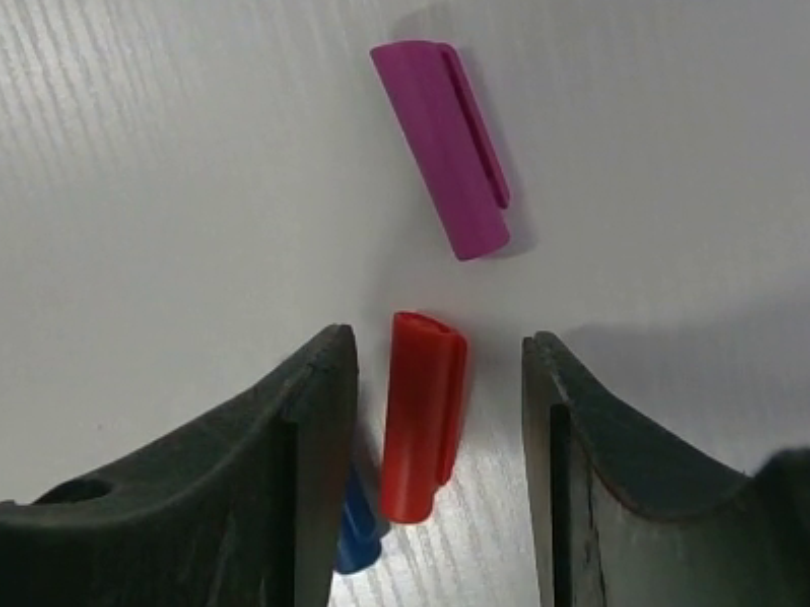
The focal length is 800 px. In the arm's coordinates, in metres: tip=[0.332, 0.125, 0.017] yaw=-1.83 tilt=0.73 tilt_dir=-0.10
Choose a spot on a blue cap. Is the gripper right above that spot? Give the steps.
Blue cap: at (358, 536)
Where the gripper would land: (457, 331)
Gap right in the image ≈ -0.020 m
Gap up in the image ≈ -0.043 m
Image right, in the arm's axes = (cos(yaw), sin(yaw)) = (cos(-1.83), sin(-1.83)) = (-0.256, -0.967)
Image up, in the arm's axes = (-sin(yaw), cos(yaw)) = (0.967, -0.256)
Move = gap right × image right + gap up × image up = -0.020 × (-0.256, -0.967) + (-0.043) × (0.967, -0.256) = (-0.036, 0.030) m
Target = tip + move = (0.332, 0.125) + (-0.036, 0.030) = (0.296, 0.155) m
Distance to move = √((-0.036)² + 0.030²) = 0.047 m
Lined up (within 0.02 m)? 0.047 ≥ 0.02, so no
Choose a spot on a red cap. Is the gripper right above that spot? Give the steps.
Red cap: at (429, 354)
Where the gripper would land: (457, 331)
Gap right in the image ≈ -0.004 m
Gap up in the image ≈ -0.004 m
Image right, in the arm's axes = (cos(yaw), sin(yaw)) = (cos(-1.83), sin(-1.83)) = (-0.256, -0.967)
Image up, in the arm's axes = (-sin(yaw), cos(yaw)) = (0.967, -0.256)
Move = gap right × image right + gap up × image up = -0.004 × (-0.256, -0.967) + (-0.004) × (0.967, -0.256) = (-0.003, 0.005) m
Target = tip + move = (0.332, 0.125) + (-0.003, 0.005) = (0.329, 0.130) m
Distance to move = √((-0.003)² + 0.005²) = 0.006 m
Lined up (within 0.02 m)? 0.006 < 0.02, so yes
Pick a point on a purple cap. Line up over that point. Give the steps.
Purple cap: at (421, 72)
Where the gripper would land: (457, 331)
Gap right in the image ≈ -0.006 m
Gap up in the image ≈ 0.048 m
Image right, in the arm's axes = (cos(yaw), sin(yaw)) = (cos(-1.83), sin(-1.83)) = (-0.256, -0.967)
Image up, in the arm's axes = (-sin(yaw), cos(yaw)) = (0.967, -0.256)
Move = gap right × image right + gap up × image up = -0.006 × (-0.256, -0.967) + 0.048 × (0.967, -0.256) = (0.048, -0.006) m
Target = tip + move = (0.332, 0.125) + (0.048, -0.006) = (0.380, 0.119) m
Distance to move = √(0.048² + (-0.006)²) = 0.048 m
Lined up before moving (within 0.02 m)? 0.048 ≥ 0.02, so no
